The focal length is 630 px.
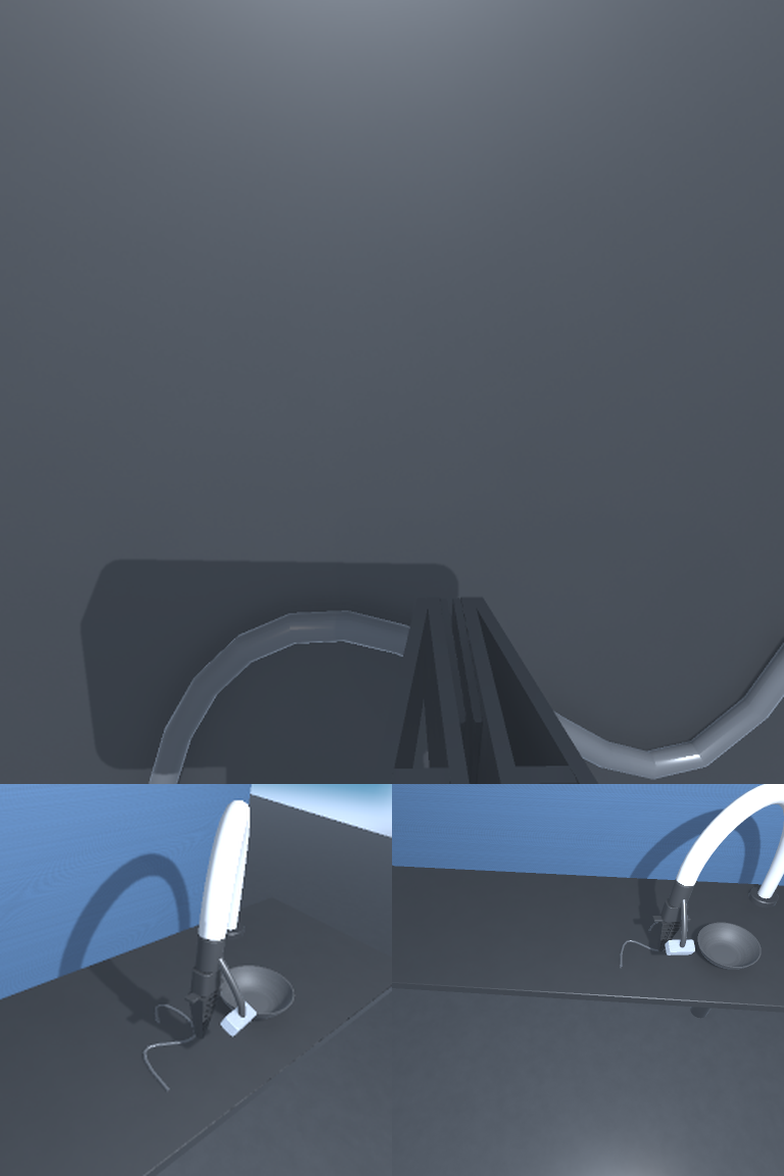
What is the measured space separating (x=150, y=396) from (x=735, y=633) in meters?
0.140

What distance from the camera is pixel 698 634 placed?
0.480 ft

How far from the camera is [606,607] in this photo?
0.140 m

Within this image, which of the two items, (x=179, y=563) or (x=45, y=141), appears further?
(x=179, y=563)

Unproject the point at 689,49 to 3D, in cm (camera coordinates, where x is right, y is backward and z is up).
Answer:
(4.8, -10.2, 5.5)

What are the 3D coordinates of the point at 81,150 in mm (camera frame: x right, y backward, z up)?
(-48, -97, 37)

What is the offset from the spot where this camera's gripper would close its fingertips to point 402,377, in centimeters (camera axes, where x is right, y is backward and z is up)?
(-0.6, -3.0, 3.7)

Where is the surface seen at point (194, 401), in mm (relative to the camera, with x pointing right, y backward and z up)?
(-36, -113, -2)

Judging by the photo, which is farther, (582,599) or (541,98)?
(582,599)

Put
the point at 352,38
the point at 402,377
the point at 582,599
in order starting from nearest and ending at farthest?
the point at 352,38 → the point at 402,377 → the point at 582,599

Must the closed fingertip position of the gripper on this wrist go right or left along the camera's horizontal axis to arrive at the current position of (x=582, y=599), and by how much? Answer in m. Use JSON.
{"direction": "right", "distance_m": 0.035}

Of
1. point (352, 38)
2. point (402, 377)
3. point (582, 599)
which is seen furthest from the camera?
point (582, 599)

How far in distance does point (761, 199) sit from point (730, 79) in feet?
0.070

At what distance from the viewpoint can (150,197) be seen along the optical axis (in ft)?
0.330

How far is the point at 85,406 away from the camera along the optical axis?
11.1 centimetres

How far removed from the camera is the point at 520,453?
0.408ft

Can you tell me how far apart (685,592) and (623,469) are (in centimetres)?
3.7

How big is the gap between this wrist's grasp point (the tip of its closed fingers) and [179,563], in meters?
0.063

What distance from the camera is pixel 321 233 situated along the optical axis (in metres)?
0.106

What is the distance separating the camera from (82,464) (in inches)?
4.53

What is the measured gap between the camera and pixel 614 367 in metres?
0.120

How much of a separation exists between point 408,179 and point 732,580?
113 mm

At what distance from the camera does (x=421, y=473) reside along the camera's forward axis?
12.4 centimetres

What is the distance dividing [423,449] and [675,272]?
56 mm

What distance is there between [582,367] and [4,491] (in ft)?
0.359
